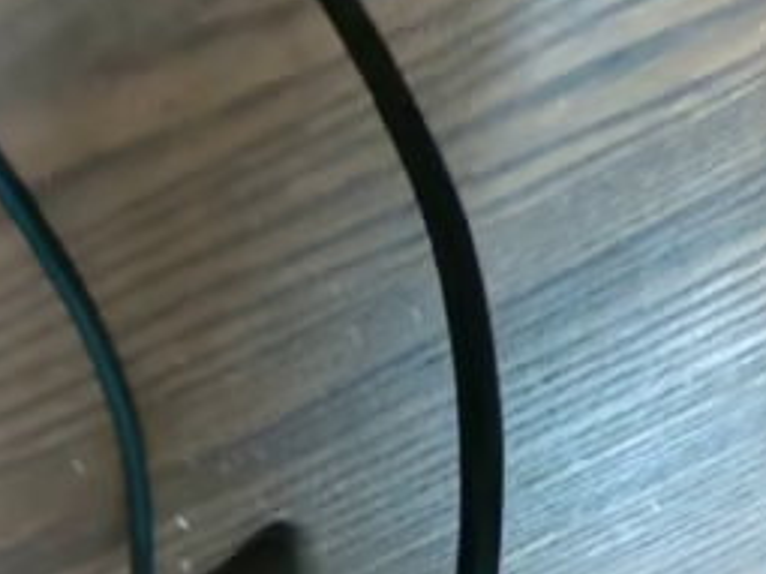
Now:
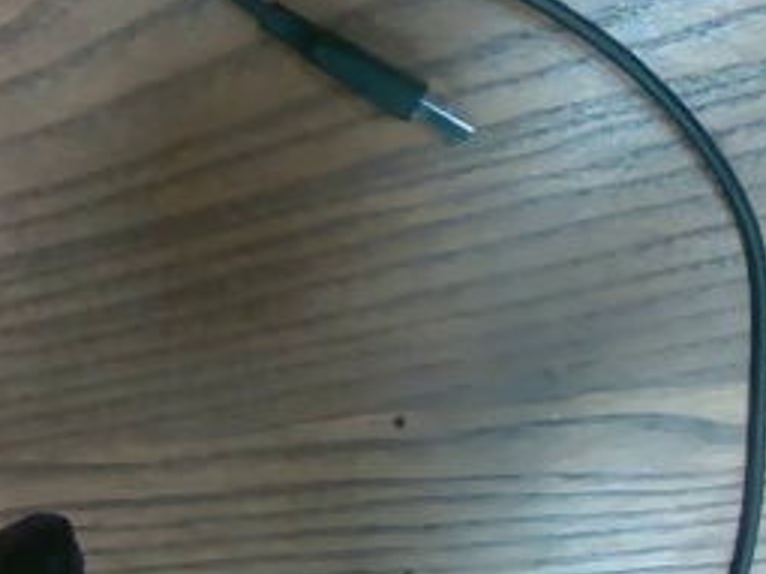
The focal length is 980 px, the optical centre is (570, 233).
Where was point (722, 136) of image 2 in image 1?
out of view
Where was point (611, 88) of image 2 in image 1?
out of view
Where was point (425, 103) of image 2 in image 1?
out of view
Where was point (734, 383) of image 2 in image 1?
out of view
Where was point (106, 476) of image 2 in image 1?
out of view
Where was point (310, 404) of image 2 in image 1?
out of view
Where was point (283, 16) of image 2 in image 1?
out of view
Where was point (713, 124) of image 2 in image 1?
out of view
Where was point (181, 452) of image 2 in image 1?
out of view
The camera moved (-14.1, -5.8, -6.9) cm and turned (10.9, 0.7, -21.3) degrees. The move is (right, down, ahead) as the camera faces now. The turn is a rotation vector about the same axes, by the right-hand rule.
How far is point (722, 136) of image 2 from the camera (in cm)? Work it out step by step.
In image 1: out of view, so can't triangulate
Depth by eye ≈ 22.4 cm
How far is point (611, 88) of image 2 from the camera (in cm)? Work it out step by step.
In image 1: out of view, so can't triangulate
Depth by eye ≈ 21.9 cm
